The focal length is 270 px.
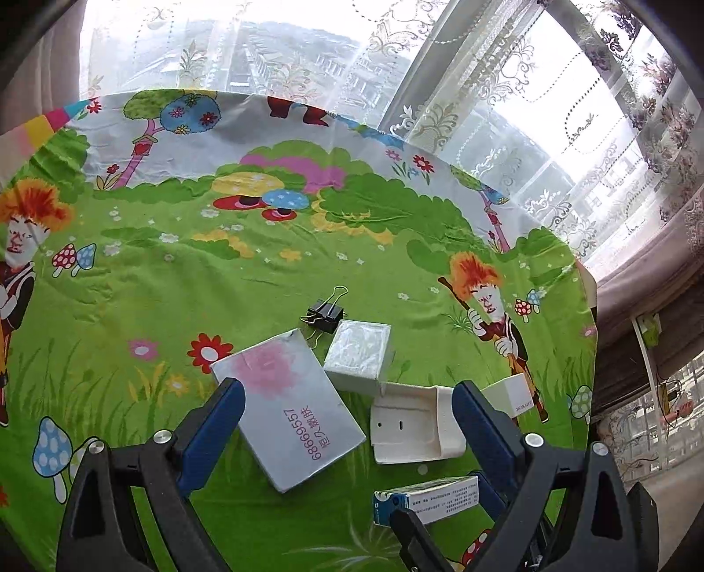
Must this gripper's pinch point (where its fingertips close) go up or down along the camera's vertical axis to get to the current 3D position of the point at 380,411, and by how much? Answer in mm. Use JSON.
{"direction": "down", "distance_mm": 48}

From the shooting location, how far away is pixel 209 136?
0.979 feet

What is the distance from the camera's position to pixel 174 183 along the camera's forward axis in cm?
25.1

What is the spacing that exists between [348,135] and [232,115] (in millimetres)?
185

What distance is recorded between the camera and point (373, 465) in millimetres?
178

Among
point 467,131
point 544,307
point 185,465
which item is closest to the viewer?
point 185,465

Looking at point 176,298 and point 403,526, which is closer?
point 403,526

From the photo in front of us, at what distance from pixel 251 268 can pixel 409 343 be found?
16.2 centimetres

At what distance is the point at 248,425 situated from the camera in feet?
0.444

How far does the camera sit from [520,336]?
0.332 metres

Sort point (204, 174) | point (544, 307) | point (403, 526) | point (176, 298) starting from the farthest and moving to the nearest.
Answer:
point (544, 307), point (204, 174), point (176, 298), point (403, 526)

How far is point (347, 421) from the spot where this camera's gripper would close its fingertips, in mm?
47

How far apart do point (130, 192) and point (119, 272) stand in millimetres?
123

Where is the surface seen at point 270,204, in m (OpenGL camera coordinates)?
(-0.086, 0.113, -0.286)

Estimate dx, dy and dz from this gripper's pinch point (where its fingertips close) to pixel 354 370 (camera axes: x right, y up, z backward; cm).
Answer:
(0.5, -0.9, -4.3)

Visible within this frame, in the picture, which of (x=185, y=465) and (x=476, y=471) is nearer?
(x=185, y=465)

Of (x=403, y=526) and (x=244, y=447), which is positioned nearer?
(x=403, y=526)

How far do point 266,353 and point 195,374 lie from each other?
6.1cm

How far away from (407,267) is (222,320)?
0.210 meters

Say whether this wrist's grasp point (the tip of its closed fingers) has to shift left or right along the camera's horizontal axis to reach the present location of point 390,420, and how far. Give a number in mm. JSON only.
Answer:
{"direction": "right", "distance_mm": 34}

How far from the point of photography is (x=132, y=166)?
232 millimetres

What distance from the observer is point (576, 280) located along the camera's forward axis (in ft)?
1.018

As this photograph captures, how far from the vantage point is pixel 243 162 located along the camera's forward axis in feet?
1.016

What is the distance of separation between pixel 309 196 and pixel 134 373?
0.269 metres

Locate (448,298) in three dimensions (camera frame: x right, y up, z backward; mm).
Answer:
(121, 6, -308)

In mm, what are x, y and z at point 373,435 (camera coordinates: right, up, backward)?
(20, -98, -186)

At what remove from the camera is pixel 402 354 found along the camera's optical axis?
24.2cm
